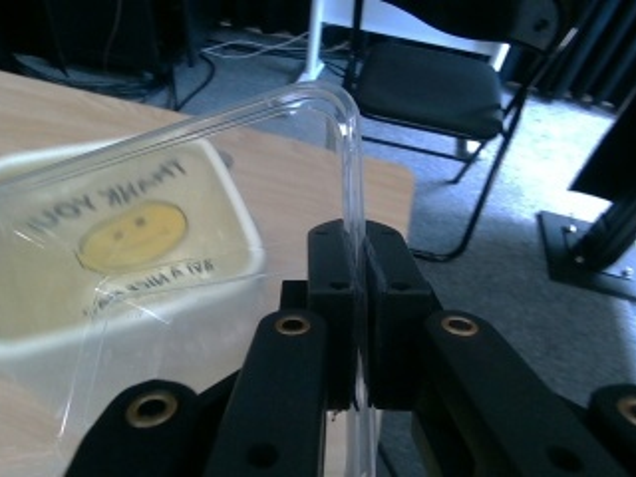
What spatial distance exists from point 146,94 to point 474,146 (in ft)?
4.379

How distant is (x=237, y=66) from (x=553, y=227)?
4.885 feet

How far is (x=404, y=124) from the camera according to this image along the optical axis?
103.2cm

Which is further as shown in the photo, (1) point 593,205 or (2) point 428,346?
(1) point 593,205

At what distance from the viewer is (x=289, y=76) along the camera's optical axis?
6.471ft

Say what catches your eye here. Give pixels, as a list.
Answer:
- lid (187, 179)

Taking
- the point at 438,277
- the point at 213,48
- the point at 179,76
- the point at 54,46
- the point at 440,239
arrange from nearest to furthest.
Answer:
the point at 438,277 < the point at 440,239 < the point at 54,46 < the point at 179,76 < the point at 213,48

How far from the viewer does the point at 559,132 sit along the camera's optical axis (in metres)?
1.858

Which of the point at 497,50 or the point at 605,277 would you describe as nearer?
the point at 605,277

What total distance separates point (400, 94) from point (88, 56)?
123.1 centimetres

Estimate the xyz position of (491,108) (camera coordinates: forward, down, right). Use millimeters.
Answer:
(1044, -313, 417)

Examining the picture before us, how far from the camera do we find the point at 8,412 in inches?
12.32

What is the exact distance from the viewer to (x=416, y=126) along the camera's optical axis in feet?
3.373

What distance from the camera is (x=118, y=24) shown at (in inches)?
60.43

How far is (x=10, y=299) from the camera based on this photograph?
0.224 m

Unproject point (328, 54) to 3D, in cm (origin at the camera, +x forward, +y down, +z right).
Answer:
(210.2, -89.6, 5.3)

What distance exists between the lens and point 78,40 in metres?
1.531

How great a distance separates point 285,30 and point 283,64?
11.43 inches
